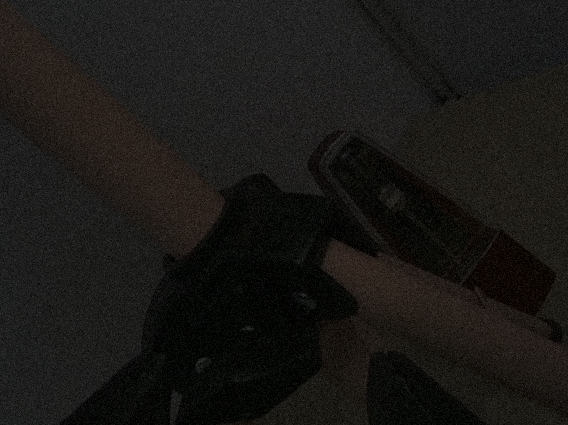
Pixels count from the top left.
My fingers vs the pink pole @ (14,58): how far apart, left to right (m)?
left 0.049 m

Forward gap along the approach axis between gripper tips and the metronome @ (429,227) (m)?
0.260 m

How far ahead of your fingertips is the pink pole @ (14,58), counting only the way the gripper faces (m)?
0.027 m

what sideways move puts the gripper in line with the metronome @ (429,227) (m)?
right 0.120 m

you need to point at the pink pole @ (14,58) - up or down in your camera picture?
up

